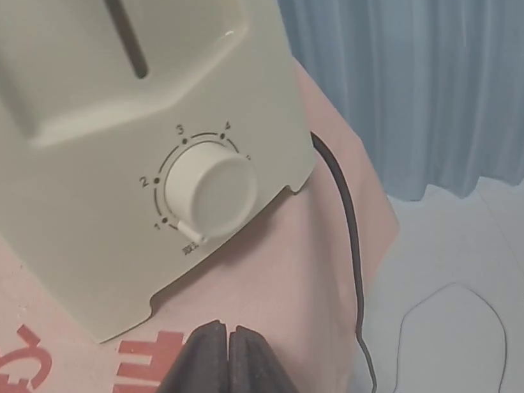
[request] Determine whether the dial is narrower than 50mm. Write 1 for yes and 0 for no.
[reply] 1
